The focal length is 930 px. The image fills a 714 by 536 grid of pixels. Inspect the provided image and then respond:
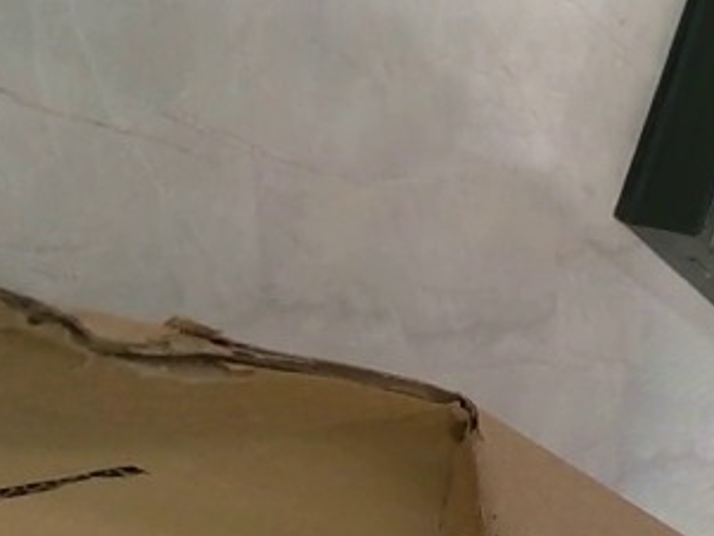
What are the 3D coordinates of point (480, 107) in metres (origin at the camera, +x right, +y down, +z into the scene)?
(0.044, -0.056, 0.323)

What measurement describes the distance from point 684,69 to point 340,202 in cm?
20.8

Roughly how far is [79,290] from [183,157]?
0.137 ft

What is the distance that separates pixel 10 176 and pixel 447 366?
0.17m

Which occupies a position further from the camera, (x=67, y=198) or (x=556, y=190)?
(x=556, y=190)

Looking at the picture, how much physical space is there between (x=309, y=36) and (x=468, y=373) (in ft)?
0.47

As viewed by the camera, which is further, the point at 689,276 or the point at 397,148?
the point at 689,276

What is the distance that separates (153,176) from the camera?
240mm

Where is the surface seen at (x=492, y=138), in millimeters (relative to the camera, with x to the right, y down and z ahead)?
(49, -46, 331)

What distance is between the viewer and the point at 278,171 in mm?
267

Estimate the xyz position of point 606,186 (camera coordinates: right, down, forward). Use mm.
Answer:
(108, -35, 392)

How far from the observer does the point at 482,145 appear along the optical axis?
328mm

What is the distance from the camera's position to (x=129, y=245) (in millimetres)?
239

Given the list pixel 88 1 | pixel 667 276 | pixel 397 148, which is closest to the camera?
pixel 88 1

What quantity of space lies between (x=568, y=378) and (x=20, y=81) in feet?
0.86

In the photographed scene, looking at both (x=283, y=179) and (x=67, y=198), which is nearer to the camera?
(x=67, y=198)

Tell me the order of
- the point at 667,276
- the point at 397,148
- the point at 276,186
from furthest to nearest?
1. the point at 667,276
2. the point at 397,148
3. the point at 276,186

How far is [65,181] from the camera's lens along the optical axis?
0.23 meters

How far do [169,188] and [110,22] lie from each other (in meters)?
0.04

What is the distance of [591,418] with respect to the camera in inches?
16.48

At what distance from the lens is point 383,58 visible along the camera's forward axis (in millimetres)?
287

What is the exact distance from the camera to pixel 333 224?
28.5cm

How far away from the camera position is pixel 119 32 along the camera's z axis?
22.7 centimetres
